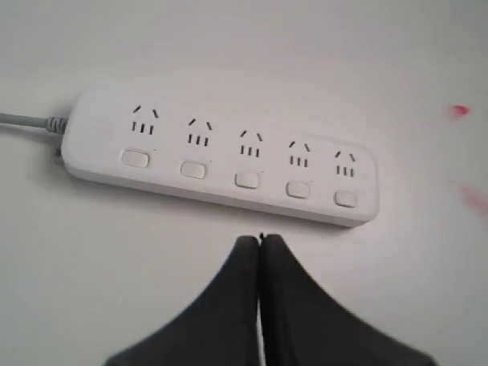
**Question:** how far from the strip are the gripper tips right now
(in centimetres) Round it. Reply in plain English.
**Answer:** Looks like 18 cm.

